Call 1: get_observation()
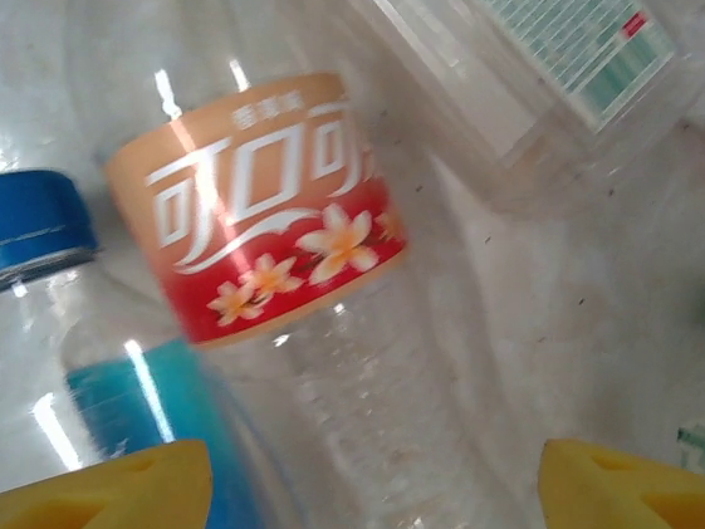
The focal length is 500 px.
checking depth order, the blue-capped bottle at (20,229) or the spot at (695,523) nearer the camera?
The spot at (695,523)
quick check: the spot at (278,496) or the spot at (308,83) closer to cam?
The spot at (308,83)
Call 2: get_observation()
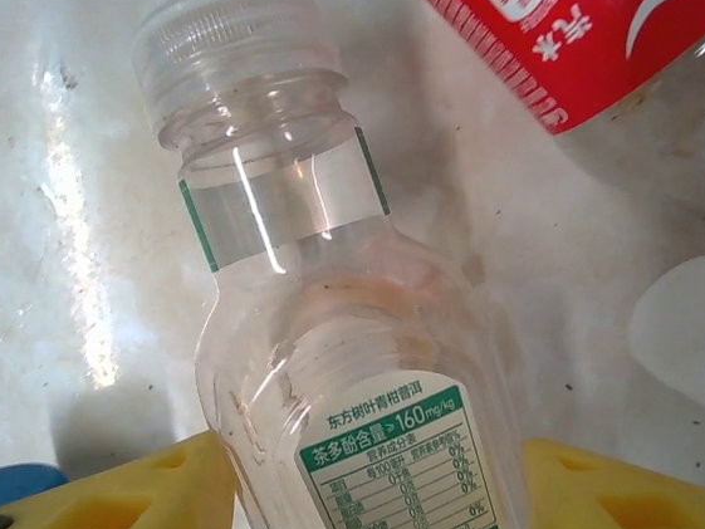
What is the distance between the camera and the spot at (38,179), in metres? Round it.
0.14m
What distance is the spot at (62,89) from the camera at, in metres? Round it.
0.13m
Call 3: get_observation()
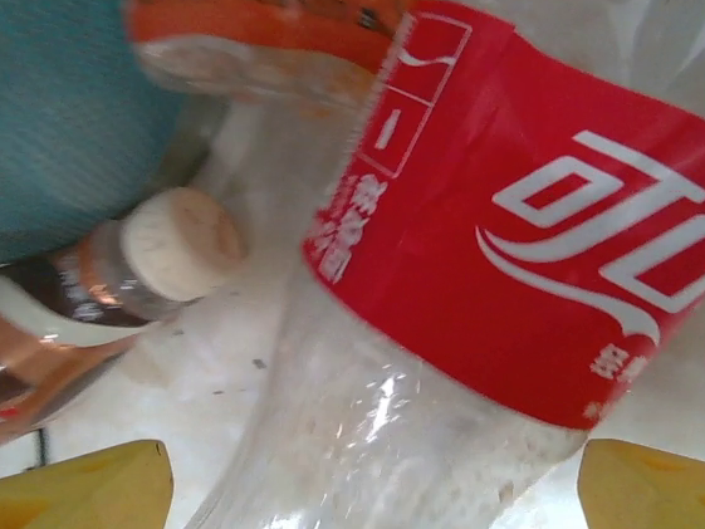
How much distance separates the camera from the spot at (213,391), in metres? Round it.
0.17m
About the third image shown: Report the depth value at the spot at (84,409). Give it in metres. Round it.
0.21m
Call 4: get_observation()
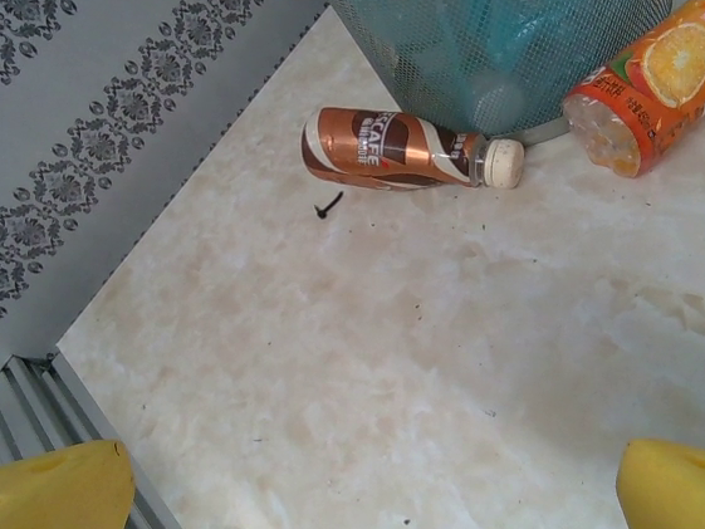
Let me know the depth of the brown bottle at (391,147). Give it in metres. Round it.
0.35m
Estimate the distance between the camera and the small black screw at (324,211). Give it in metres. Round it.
0.42m
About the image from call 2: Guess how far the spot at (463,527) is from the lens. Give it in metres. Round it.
0.08m
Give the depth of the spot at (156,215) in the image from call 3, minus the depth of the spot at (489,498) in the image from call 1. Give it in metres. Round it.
-0.04m
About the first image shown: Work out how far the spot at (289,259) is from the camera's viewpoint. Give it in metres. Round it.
0.10m
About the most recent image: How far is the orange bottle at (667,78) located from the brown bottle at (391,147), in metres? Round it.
0.17m
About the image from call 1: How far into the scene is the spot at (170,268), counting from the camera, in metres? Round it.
0.10m
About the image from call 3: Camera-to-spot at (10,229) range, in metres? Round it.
0.15m
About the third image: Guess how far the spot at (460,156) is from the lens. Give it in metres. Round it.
0.07m
